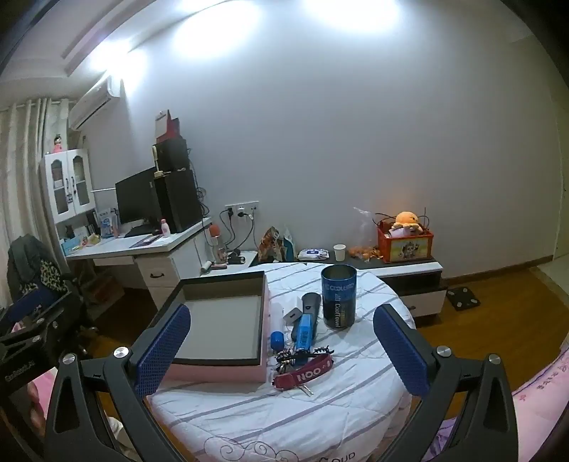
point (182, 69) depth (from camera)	108.4 cm
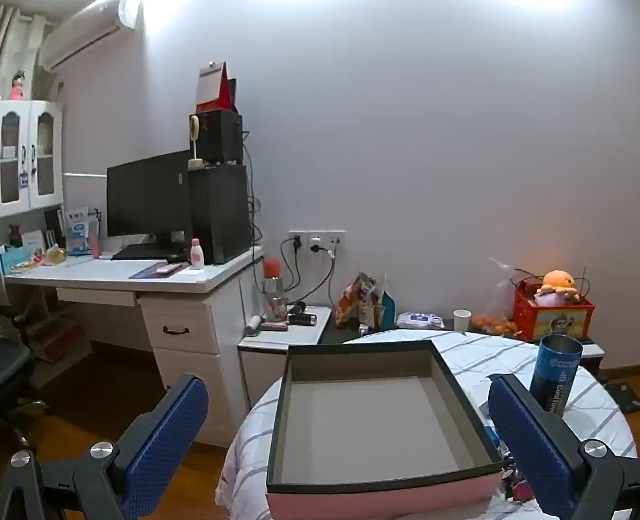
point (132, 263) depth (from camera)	127.9 cm
